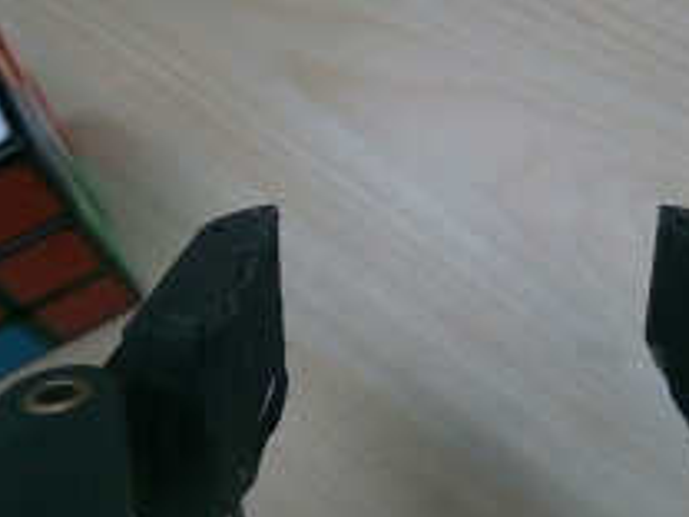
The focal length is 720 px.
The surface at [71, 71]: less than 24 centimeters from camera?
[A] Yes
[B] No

A

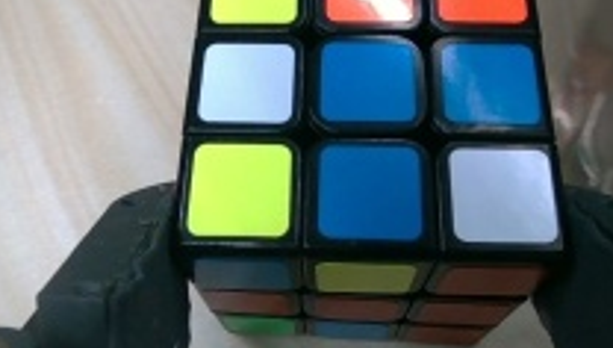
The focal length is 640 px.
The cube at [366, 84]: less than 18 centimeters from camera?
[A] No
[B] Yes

B

